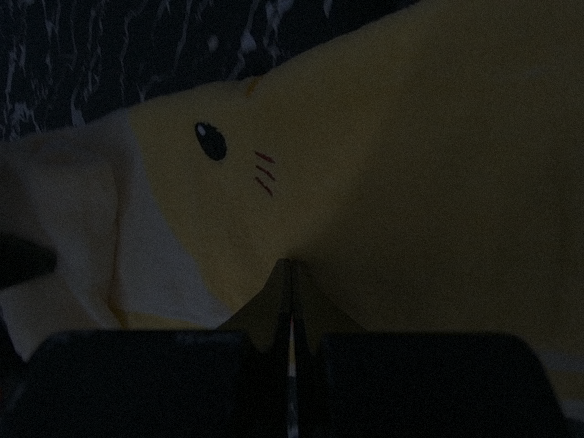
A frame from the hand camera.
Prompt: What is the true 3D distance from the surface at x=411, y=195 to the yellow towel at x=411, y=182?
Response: The distance is about 0.4 cm.

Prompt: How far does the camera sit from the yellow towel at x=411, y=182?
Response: 11.6 cm from the camera.

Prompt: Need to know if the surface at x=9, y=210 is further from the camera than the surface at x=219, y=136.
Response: yes

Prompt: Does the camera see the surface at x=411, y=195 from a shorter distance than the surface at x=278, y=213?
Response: yes

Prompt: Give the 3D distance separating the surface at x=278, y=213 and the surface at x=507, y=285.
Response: ~8.3 cm

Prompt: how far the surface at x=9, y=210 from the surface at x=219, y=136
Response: They're about 13.2 cm apart.

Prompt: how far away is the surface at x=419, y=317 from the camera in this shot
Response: Around 12.0 cm.

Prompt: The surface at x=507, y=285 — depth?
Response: I'd estimate 10.4 cm.

